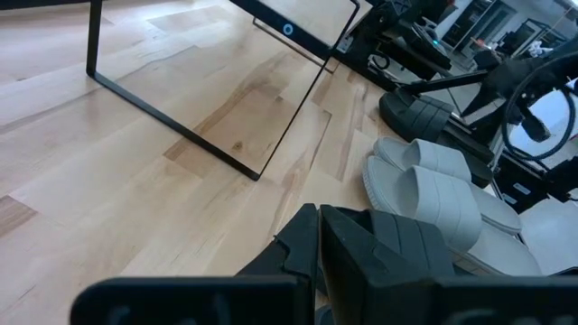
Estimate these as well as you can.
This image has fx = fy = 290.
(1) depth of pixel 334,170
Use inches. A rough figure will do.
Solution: 16 inches from the camera.
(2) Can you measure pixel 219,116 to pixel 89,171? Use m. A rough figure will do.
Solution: They're about 0.16 meters apart.
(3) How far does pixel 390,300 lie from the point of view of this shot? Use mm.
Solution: Roughly 47 millimeters.
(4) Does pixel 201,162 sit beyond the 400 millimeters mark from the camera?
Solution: No
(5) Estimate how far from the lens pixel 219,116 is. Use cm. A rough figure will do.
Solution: Estimated at 37 centimeters.
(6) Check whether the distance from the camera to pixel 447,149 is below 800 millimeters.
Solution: Yes
